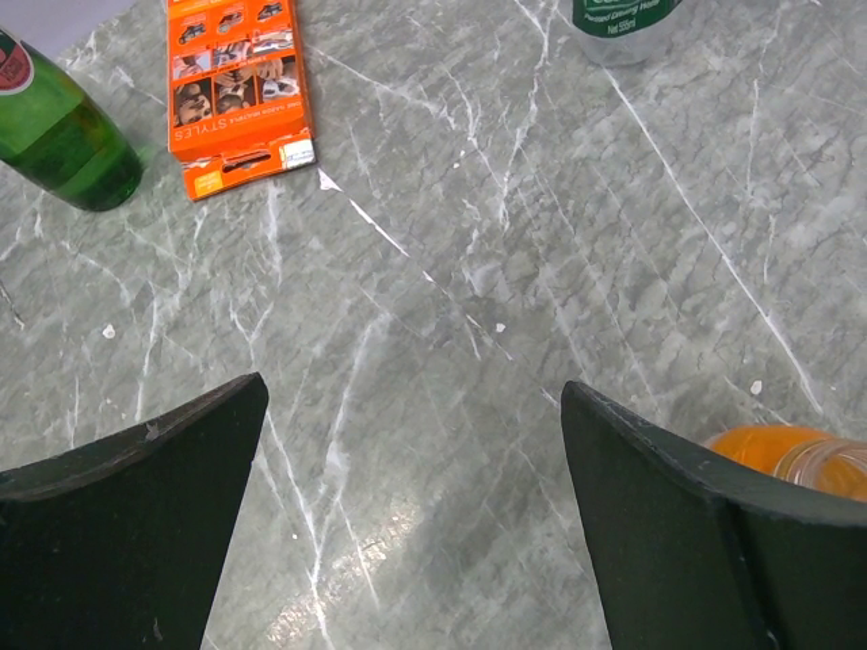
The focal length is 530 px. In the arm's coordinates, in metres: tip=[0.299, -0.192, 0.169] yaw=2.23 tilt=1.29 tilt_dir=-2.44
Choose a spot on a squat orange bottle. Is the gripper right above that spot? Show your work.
Squat orange bottle: pixel (799, 454)
Going straight down, the gripper lands at: (458, 470)
Offset right in the picture ≈ 0.125 m
Offset up in the picture ≈ -0.010 m, after correcting for the viewing angle (in raw pixels, the point is above the landing spot)
Picture right, in the arm's axes = (cos(yaw), sin(yaw)) = (cos(2.23), sin(2.23)) = (-0.612, 0.790)
Picture up, in the arm's axes = (-sin(yaw), cos(yaw)) = (-0.790, -0.612)
Move = offset right × picture right + offset up × picture up = 0.125 × (-0.612, 0.790) + (-0.010) × (-0.790, -0.612) = (-0.069, 0.105) m
Goal = tip + move = (0.299, -0.192) + (-0.069, 0.105) = (0.230, -0.087) m
Distance to move = √((-0.069)² + 0.105²) = 0.126 m
Lined up (within 0.02 m)? 0.126 ≥ 0.02, so no
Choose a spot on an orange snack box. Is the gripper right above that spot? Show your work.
Orange snack box: pixel (237, 88)
Going straight down, the gripper lands at: (458, 470)
Offset right in the picture ≈ -0.154 m
Offset up in the picture ≈ 0.263 m
Picture right, in the arm's axes = (cos(yaw), sin(yaw)) = (cos(2.23), sin(2.23)) = (-0.612, 0.790)
Picture up, in the arm's axes = (-sin(yaw), cos(yaw)) = (-0.790, -0.612)
Move = offset right × picture right + offset up × picture up = -0.154 × (-0.612, 0.790) + 0.263 × (-0.790, -0.612) = (-0.114, -0.283) m
Goal = tip + move = (0.299, -0.192) + (-0.114, -0.283) = (0.185, -0.475) m
Distance to move = √((-0.114)² + (-0.283)²) = 0.305 m
Lined up (within 0.02 m)? 0.305 ≥ 0.02, so no
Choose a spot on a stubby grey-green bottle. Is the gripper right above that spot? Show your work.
Stubby grey-green bottle: pixel (617, 25)
Going straight down, the gripper lands at: (458, 470)
Offset right in the picture ≈ 0.107 m
Offset up in the picture ≈ 0.267 m
Picture right, in the arm's axes = (cos(yaw), sin(yaw)) = (cos(2.23), sin(2.23)) = (-0.612, 0.790)
Picture up, in the arm's axes = (-sin(yaw), cos(yaw)) = (-0.790, -0.612)
Move = offset right × picture right + offset up × picture up = 0.107 × (-0.612, 0.790) + 0.267 × (-0.790, -0.612) = (-0.276, -0.079) m
Goal = tip + move = (0.299, -0.192) + (-0.276, -0.079) = (0.023, -0.271) m
Distance to move = √((-0.276)² + (-0.079)²) = 0.287 m
Lined up (within 0.02 m)? 0.287 ≥ 0.02, so no
